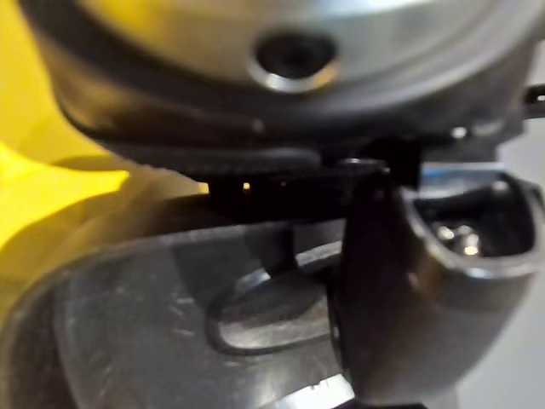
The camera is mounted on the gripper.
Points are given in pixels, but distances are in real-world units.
The direct distance between pixel (152, 238) and pixel (161, 258) works out to 33 millimeters.
The distance of pixel (514, 221) from pixel (165, 202) is about 87 millimeters.
The depth of pixel (161, 258) is 99 millimeters.
In this image, the depth of pixel (357, 161) is roughly 61 millimeters.
The z-distance from the camera to pixel (165, 202) is 82 millimeters.
The depth of pixel (514, 221) is 45 millimeters.
